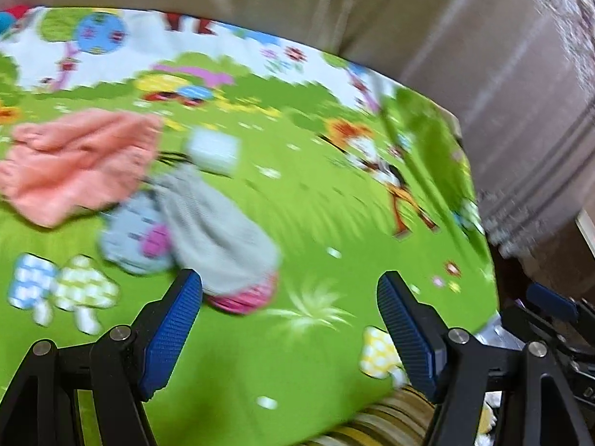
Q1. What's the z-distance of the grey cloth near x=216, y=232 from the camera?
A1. 24.7 cm

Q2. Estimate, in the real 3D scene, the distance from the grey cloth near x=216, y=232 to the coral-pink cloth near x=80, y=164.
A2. 15.0 cm

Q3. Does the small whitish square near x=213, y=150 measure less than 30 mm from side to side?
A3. no

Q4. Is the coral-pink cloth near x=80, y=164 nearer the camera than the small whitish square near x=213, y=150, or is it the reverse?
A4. the coral-pink cloth

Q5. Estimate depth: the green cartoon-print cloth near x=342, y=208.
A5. 38.0 cm

